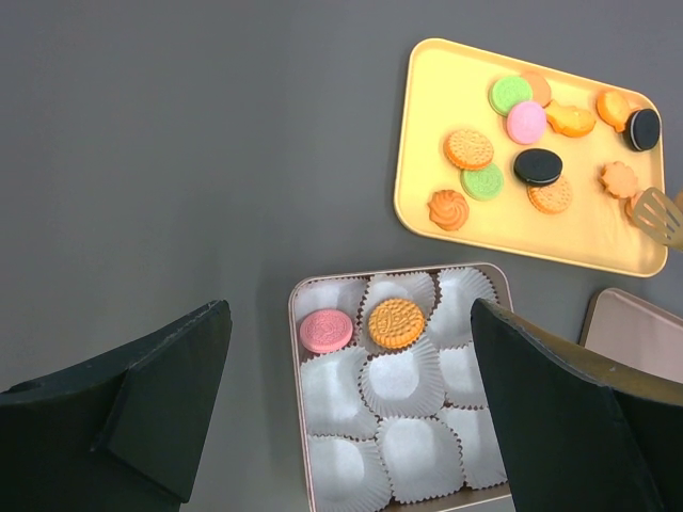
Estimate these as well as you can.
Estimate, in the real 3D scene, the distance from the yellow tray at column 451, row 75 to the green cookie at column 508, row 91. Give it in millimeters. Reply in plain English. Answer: Straight line: 63 millimeters.
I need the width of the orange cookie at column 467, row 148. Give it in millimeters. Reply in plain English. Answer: 51 millimeters wide.
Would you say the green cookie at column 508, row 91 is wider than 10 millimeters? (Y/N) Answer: Y
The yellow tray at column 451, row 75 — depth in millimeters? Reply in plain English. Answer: Its depth is about 446 millimeters.
